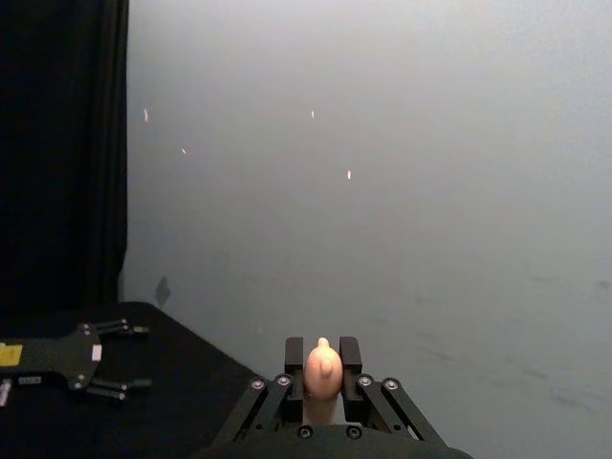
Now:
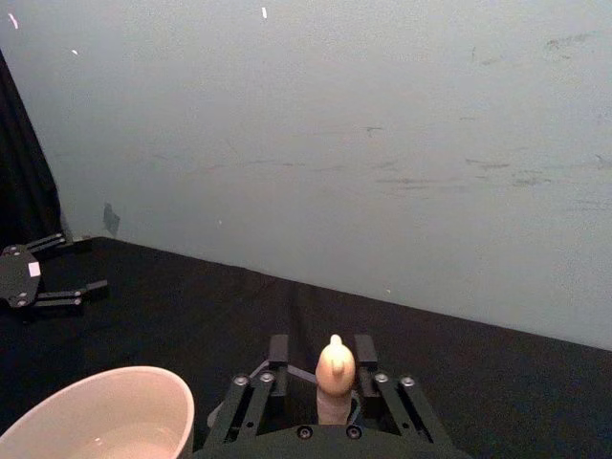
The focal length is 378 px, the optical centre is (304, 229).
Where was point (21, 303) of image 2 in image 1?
[77, 386]
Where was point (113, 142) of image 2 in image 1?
[189, 229]
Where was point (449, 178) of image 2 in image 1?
[487, 369]
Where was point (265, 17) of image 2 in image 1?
[349, 179]
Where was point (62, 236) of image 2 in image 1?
[127, 324]
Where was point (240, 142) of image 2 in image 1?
[299, 269]
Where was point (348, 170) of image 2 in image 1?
[392, 328]
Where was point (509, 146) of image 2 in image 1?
[551, 360]
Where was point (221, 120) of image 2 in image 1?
[288, 245]
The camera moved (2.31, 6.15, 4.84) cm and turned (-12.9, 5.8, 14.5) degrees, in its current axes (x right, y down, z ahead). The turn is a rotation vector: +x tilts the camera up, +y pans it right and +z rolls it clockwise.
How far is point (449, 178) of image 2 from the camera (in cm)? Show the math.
Same point in image 1: (487, 369)
Lens distortion: small
Corrected for the turn = (487, 369) rotated by (12.9, -5.8, -14.5) degrees = (452, 235)
Parallax in y = 235 - 178 = 57 px
Pixels from centre = 235 - 229 = 6 px
Depth = (focal length * move down - pixels from centre * move ahead) / parallax = (378 * 6.15 - 6 * 4.84) / 57 = (2324.7 - 29.04) / 57 = 2295.66 / 57 = 40.3 cm
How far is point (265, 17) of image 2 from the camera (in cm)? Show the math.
Same point in image 1: (349, 179)
Lens distortion: small
Corrected for the turn = (349, 179) rotated by (12.9, -5.8, -14.5) degrees = (286, 84)
Parallax in y = 84 - 17 = 67 px
Pixels from centre = 84 - 229 = -145 px
Depth = (focal length * move down - pixels from centre * move ahead) / parallax = (378 * 6.15 - (-145) * 4.84) / 67 = (2324.7 - (-701.8)) / 67 = 3026.5 / 67 = 45.2 cm
